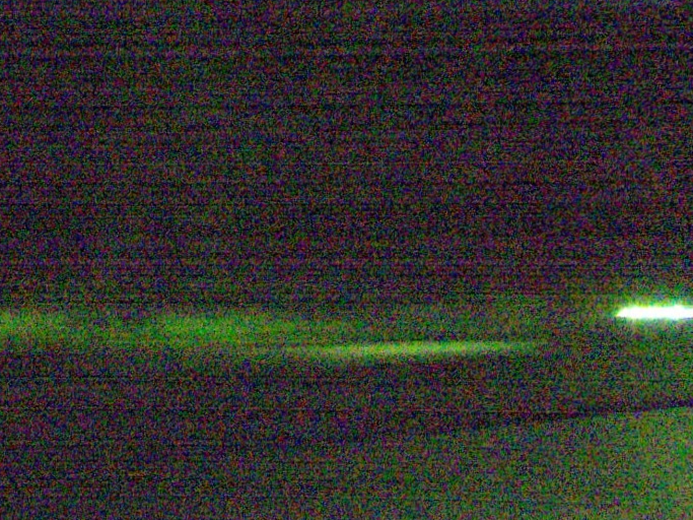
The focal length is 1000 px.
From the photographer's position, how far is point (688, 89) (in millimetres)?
46867

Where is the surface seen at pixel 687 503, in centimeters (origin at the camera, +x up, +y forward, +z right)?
(-113, 536, 158)

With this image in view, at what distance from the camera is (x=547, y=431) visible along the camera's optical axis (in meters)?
4.71

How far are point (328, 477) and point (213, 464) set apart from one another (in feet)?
1.82

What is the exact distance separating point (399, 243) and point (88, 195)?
11814 millimetres

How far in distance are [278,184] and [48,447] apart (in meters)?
27.1

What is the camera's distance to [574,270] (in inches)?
1692

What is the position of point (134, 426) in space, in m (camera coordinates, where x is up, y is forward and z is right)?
(-0.56, 3.43, -0.73)

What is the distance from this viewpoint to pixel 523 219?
43.0m

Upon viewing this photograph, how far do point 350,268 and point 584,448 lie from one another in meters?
30.3

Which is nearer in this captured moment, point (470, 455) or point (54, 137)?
point (470, 455)

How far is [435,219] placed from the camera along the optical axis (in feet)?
119

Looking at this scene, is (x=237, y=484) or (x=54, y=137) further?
(x=54, y=137)

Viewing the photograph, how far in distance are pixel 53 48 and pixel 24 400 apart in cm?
2541

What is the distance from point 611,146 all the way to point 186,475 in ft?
134

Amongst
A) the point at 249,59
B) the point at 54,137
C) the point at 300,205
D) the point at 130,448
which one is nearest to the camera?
the point at 130,448

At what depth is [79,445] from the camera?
3244 millimetres

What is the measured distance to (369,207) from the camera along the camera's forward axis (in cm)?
3344

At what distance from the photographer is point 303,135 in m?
33.9

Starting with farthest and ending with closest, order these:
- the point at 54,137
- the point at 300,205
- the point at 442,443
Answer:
the point at 300,205 > the point at 54,137 > the point at 442,443

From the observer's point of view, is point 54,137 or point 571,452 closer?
point 571,452

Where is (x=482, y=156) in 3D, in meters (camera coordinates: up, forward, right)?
(3.41, 36.47, 4.45)

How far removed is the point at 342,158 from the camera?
31.3 metres
